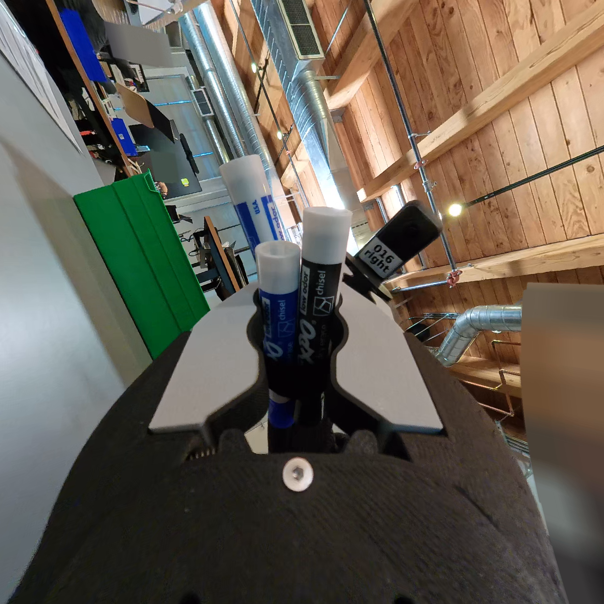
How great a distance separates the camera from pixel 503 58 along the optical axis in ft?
6.273

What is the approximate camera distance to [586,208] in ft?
6.017

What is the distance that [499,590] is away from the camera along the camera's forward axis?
3.7cm

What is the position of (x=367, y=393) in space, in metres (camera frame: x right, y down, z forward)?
(0.018, 0.025, 0.070)

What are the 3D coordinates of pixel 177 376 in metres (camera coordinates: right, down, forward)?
(-0.037, 0.022, 0.075)

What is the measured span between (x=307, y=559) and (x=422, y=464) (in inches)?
1.18

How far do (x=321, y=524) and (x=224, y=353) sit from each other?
53 mm

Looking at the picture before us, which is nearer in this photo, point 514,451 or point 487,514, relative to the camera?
point 487,514

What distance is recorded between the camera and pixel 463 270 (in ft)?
7.946

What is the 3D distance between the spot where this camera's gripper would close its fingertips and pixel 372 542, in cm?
11.4

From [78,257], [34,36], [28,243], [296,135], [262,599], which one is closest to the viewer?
[262,599]

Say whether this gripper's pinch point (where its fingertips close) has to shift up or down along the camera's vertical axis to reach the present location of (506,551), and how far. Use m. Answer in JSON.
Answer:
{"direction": "down", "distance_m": 0.049}

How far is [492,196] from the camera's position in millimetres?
2273

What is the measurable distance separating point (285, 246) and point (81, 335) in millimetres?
206

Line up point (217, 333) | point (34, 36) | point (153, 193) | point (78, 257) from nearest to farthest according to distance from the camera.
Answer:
point (217, 333) < point (78, 257) < point (153, 193) < point (34, 36)

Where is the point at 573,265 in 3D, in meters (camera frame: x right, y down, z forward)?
(1.850, -0.250, 1.728)

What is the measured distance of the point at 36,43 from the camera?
5.222 feet

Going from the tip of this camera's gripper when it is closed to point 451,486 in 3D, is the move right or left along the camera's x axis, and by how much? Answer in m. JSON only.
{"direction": "right", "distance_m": 0.032}

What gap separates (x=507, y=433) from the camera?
281.6 cm

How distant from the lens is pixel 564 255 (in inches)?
68.90

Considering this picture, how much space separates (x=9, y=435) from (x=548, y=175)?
2.913m

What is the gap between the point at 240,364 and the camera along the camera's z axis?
3.10 inches

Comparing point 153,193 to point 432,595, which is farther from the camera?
point 153,193

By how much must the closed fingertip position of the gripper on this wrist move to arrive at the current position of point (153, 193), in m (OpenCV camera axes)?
(-0.211, -0.146, 0.218)

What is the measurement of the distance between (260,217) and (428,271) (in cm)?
330.9

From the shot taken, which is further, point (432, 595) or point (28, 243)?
point (28, 243)

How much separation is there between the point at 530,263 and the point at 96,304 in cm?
260.0
